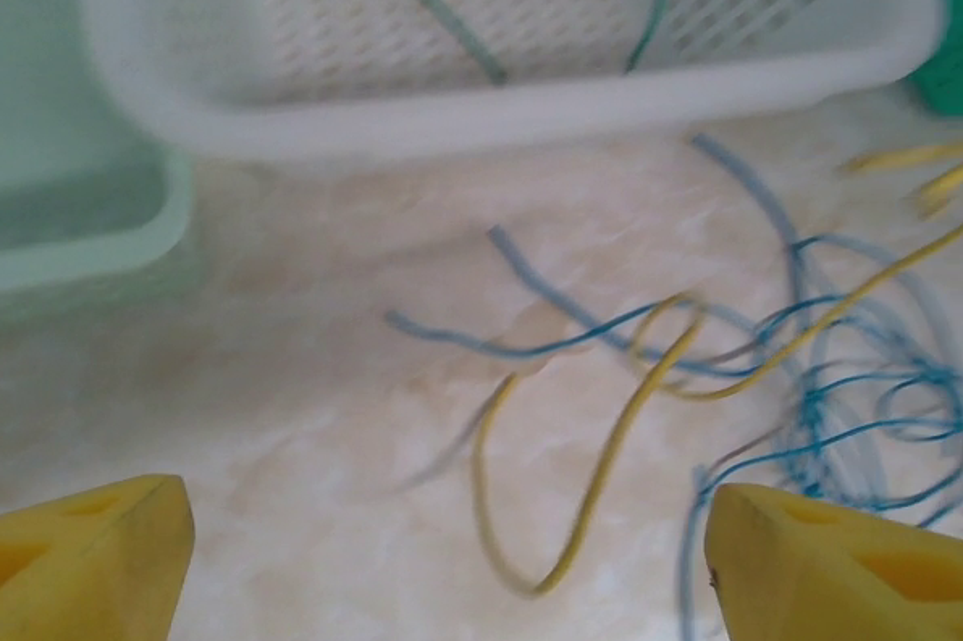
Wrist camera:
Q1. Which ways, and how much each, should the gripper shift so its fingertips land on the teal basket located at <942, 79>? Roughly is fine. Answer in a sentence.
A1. You'd move 25 centimeters to the right, 2 centimeters up and 27 centimeters forward.

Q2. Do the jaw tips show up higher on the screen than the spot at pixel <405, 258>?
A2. Nope.

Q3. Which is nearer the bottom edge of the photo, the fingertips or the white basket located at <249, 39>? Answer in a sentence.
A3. The fingertips are closer to the bottom edge than the white basket located at <249, 39>.

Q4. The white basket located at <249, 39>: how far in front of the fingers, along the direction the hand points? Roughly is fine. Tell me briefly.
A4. 21 centimeters more.

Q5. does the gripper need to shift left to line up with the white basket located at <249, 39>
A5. yep

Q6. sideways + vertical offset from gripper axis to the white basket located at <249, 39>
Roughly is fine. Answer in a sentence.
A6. To center the white basket located at <249, 39> on the tool axis, the gripper moves 8 centimeters to the left and 5 centimeters up.

